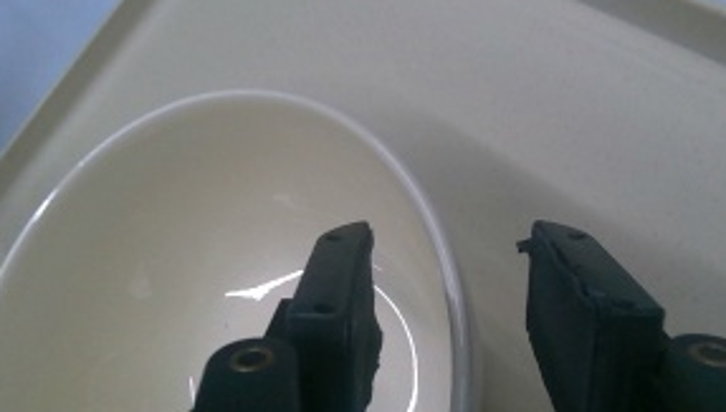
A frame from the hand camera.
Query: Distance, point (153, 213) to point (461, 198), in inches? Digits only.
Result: 3.3
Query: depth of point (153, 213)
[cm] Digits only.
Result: 14.1
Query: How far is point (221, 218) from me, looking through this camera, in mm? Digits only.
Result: 158
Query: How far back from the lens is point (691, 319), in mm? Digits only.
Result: 126
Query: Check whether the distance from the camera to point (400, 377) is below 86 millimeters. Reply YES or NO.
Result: NO
